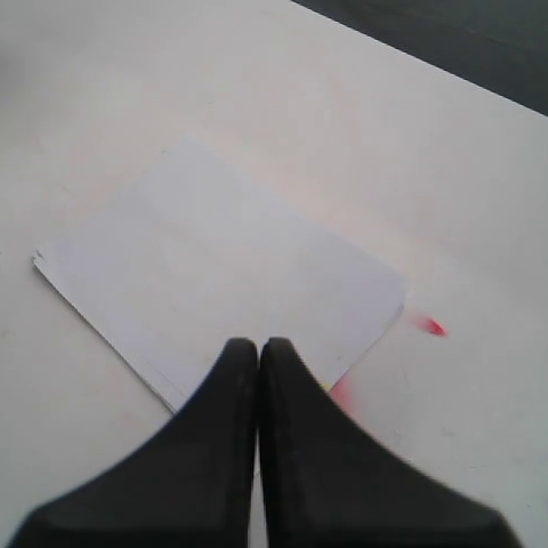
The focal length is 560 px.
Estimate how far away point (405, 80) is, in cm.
68.7
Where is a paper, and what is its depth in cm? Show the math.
Location: (191, 262)
Opposite edges: (134, 368), (291, 210)
Apparent size = sqrt((291 - 134)^2 + (368 - 210)^2) = 223 px
Real size: about 22.4 cm
Distance = focal length * real size / apparent size = 560 * 22.4 / 223 = 56.3 cm
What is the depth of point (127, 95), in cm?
72.3
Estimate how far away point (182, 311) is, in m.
0.54
